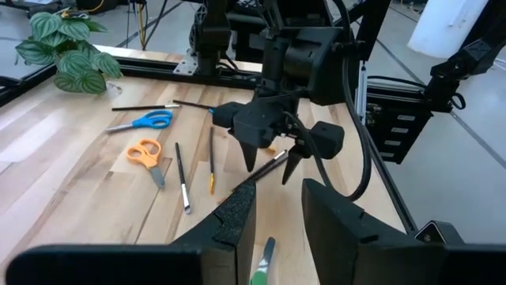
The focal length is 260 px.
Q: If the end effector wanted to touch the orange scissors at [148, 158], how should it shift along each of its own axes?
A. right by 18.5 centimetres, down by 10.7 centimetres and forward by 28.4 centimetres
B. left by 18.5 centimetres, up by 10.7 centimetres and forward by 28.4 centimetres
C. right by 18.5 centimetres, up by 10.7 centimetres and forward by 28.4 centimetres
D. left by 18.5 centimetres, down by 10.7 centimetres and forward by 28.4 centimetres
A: D.
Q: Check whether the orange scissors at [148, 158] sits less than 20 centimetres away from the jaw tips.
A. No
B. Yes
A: A.
